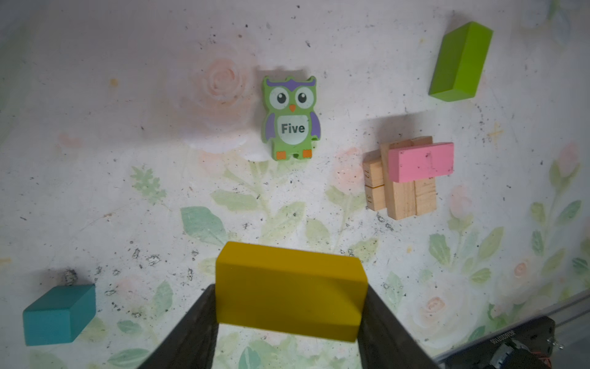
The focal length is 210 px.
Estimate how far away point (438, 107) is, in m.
0.238
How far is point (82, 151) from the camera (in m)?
0.175
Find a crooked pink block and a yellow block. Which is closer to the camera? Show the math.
Crooked pink block: at (422, 162), depth ~ 19.2 cm
Yellow block: at (283, 290), depth ~ 8.2 cm
Depths: 8.2 < 19.2
Answer: yellow block
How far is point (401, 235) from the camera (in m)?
0.254
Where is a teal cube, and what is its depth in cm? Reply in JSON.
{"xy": [58, 315], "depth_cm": 16.4}
